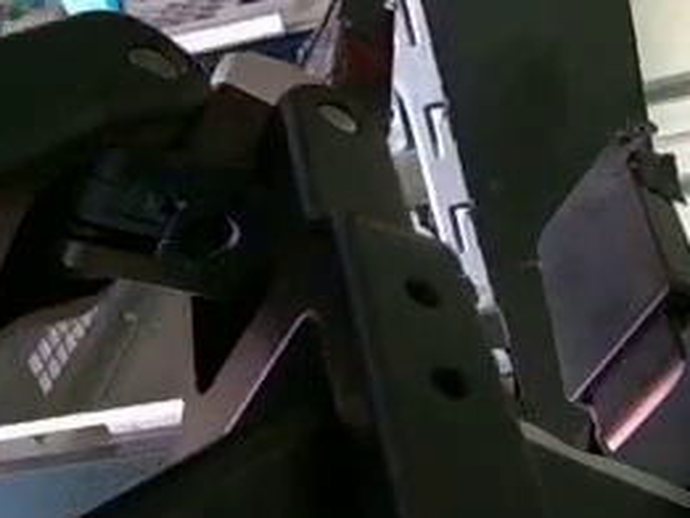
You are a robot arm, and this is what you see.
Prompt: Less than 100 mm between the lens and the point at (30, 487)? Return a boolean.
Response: false

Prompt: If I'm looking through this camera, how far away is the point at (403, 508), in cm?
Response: The depth is 6.9 cm.

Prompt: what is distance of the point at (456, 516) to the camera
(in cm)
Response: Close to 7.0 cm.

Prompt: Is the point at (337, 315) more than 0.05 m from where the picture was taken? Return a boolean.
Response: true

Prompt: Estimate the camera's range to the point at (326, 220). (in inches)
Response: Approximately 3.7 in.

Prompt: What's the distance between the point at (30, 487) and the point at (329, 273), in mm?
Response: Straight line: 192 mm.

